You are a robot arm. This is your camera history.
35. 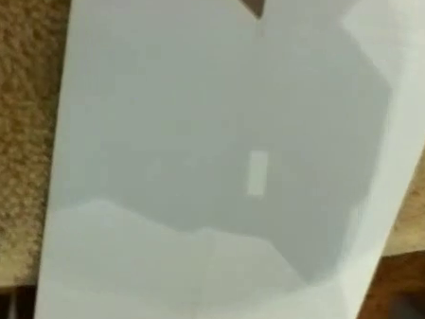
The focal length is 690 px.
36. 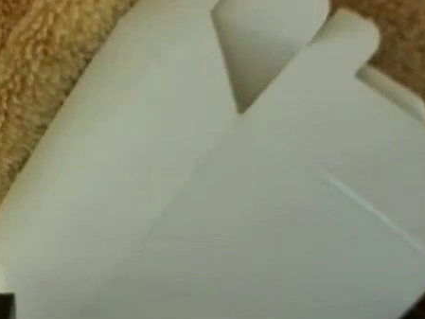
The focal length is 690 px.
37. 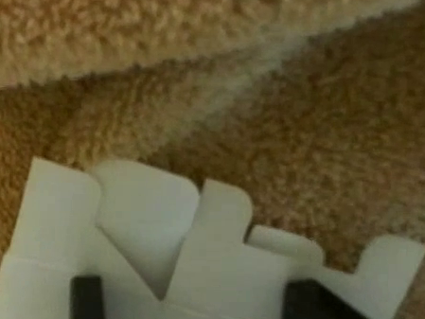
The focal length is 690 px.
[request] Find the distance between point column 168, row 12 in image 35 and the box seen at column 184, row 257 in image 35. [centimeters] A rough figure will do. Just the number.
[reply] 7
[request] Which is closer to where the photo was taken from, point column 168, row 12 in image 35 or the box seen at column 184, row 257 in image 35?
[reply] point column 168, row 12 in image 35
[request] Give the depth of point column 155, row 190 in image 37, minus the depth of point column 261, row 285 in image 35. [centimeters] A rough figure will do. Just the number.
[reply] -5
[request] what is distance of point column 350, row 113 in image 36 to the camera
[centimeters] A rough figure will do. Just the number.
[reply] 15
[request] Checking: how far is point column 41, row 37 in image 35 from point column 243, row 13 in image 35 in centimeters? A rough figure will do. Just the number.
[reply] 5
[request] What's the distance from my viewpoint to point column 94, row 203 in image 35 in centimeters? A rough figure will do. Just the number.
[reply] 18
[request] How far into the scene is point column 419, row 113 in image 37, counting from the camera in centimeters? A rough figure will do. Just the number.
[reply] 16
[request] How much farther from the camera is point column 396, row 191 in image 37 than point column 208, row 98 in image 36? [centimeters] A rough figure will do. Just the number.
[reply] 2
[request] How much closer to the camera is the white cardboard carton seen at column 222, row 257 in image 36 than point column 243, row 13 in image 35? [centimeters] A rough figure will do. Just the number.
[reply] 3
